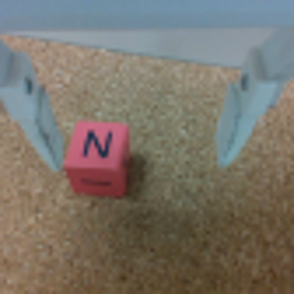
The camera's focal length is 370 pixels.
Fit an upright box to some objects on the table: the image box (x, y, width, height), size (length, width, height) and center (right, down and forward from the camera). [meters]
red letter cube: [63, 122, 67, 74]; [0.036, 0.036, 0.035]; [-0.030, 0.009, 0.243] m

